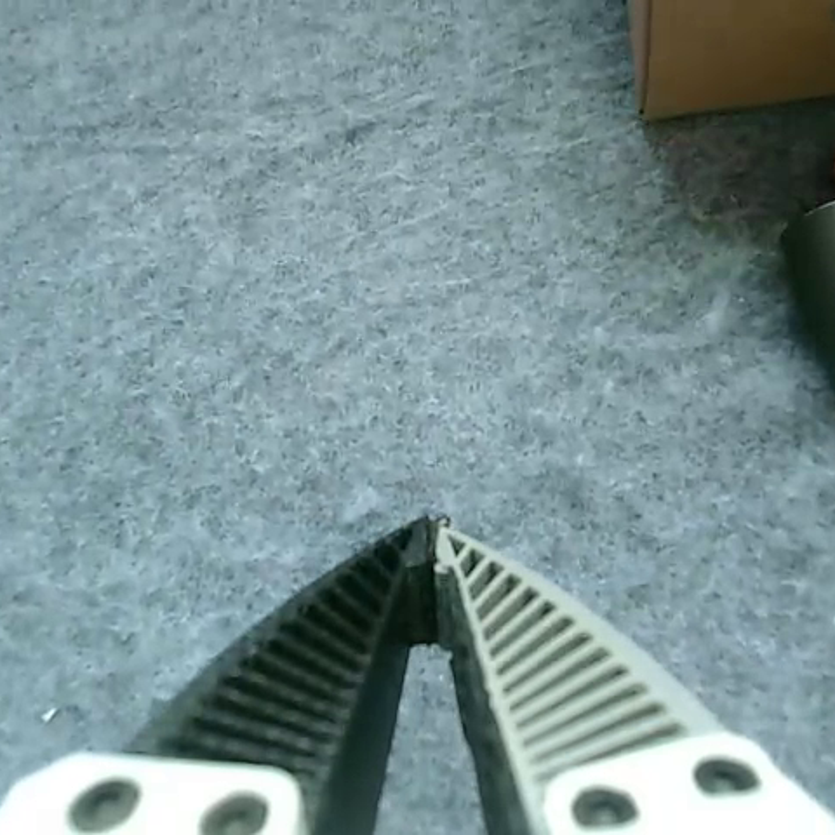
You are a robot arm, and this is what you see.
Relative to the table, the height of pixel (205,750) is 73 mm.
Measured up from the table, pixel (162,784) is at 81 mm.
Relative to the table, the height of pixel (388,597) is 45 mm.
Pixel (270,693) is 64 mm above the table.
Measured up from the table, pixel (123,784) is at 81 mm.
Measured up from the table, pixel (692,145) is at 0 mm.
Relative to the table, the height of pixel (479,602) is 45 mm.
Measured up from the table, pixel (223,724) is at 69 mm.
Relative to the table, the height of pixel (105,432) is 0 mm.
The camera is 153 mm above the table.
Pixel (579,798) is 74 mm above the table.
